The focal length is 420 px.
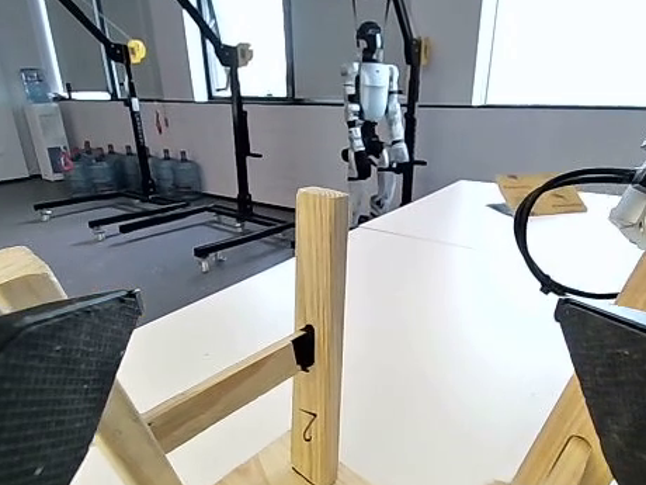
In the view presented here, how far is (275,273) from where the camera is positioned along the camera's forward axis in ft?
2.262

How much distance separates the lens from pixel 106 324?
3.47 inches

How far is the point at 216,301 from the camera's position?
23.71 inches

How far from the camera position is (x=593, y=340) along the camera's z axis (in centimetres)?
7.9

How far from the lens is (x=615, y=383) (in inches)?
2.83

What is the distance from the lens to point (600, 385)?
0.251 feet
